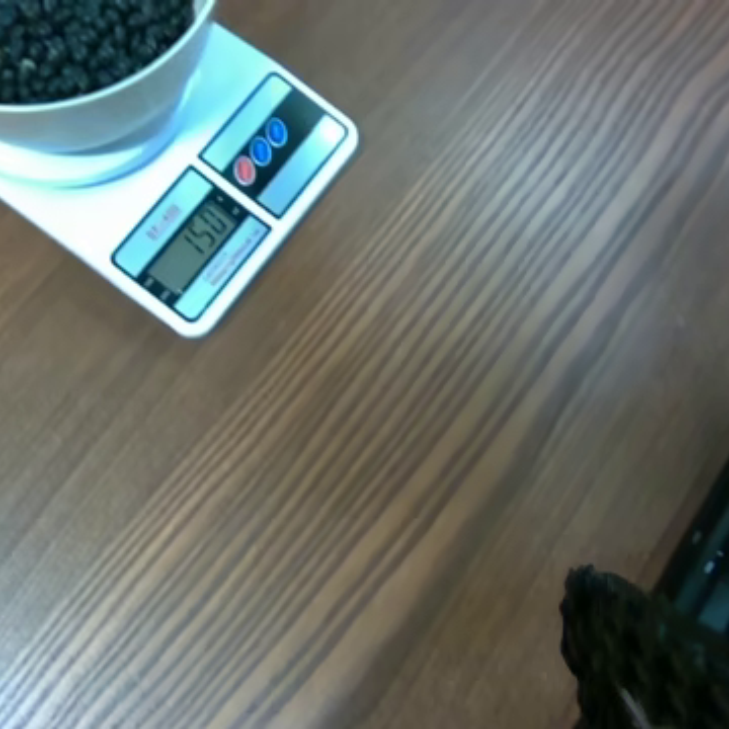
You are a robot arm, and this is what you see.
The straight-line distance between the gripper tips and the bowl at (152, 92) is 9.6 in.
The camera sees the scale at (175, 209) at a depth of 13.3 in.
With respect to the gripper tips, the lateral displacement of the scale at (175, 209) is 2.0 in to the left.
